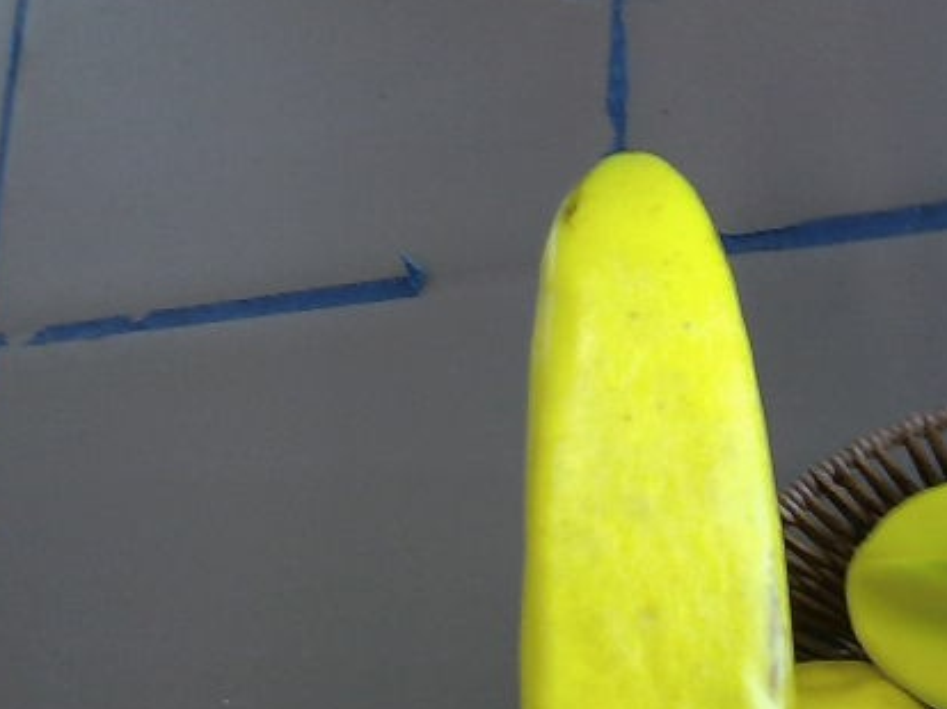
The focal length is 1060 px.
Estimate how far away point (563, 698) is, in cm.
11.3
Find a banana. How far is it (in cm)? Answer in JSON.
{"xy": [657, 627], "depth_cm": 11.2}
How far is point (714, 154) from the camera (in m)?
0.412
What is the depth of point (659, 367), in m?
0.119
